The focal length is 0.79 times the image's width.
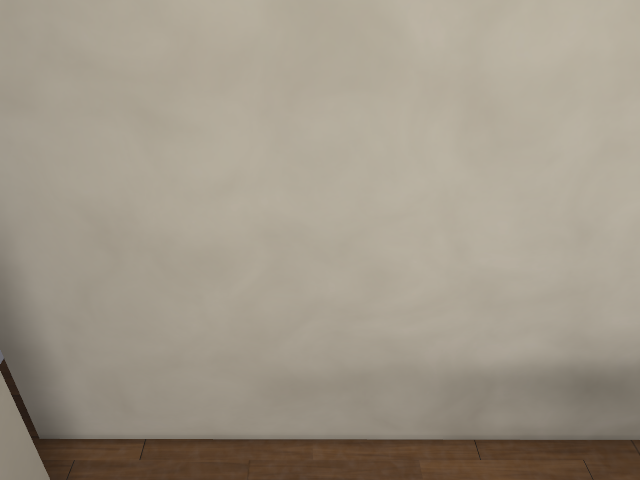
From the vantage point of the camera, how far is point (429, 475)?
2354mm

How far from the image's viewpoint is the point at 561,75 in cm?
150.4

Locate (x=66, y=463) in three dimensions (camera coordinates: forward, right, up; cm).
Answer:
(232.4, -115.6, -101.9)

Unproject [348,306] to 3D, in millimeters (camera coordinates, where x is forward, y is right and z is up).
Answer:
(1998, 112, -261)

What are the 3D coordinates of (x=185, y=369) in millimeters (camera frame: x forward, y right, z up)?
(2176, -574, -553)

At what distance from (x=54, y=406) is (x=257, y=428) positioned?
0.918 meters

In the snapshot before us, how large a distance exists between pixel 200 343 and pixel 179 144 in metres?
0.879

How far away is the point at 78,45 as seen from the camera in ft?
4.652

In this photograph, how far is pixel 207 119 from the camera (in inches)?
61.02

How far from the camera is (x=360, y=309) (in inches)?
79.07

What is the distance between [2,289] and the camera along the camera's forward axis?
190.1 centimetres

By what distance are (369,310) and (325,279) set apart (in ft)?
0.780

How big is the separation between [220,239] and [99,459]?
4.359ft

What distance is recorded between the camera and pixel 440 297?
198.4cm

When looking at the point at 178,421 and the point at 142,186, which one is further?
the point at 178,421

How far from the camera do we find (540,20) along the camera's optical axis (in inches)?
55.70

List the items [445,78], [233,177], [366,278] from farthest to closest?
[366,278] > [233,177] > [445,78]

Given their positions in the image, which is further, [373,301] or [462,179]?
[373,301]

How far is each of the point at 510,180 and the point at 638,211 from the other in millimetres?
497

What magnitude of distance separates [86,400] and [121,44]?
159.8 centimetres

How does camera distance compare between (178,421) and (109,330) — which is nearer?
(109,330)

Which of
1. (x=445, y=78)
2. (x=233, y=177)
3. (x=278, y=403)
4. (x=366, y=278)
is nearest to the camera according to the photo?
(x=445, y=78)

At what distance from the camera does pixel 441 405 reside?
2362mm
